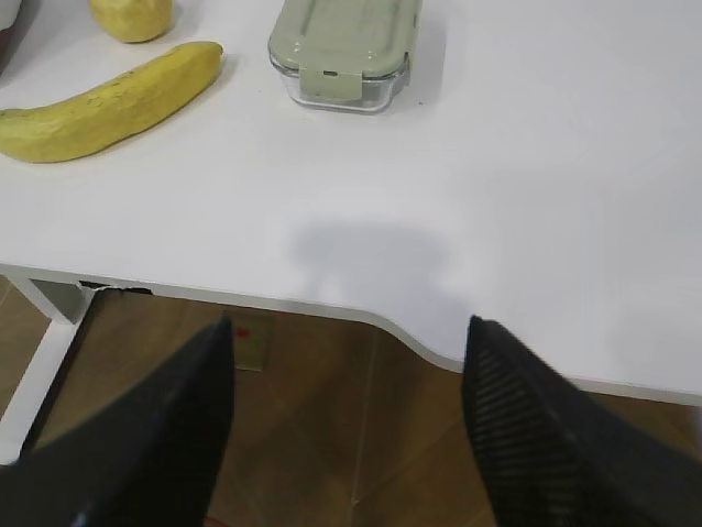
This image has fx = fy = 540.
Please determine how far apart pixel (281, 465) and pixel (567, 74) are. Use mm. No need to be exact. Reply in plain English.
Best guess: 878 mm.

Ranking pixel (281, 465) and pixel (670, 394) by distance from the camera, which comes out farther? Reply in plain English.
Probably pixel (281, 465).

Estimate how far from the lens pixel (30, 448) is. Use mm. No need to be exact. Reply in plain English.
The camera is 1075 mm from pixel (30, 448).

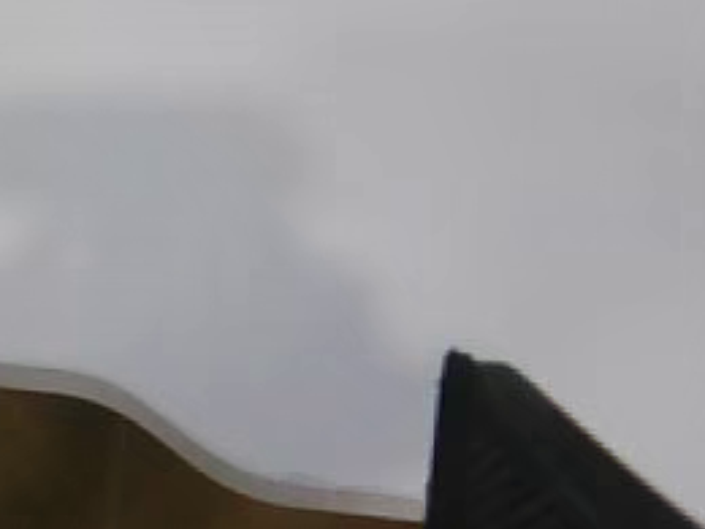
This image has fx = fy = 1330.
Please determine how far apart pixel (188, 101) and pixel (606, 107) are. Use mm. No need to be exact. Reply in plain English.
Best guess: 129 mm.

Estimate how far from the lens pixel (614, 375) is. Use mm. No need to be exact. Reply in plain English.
The camera is 378 mm from pixel (614, 375).

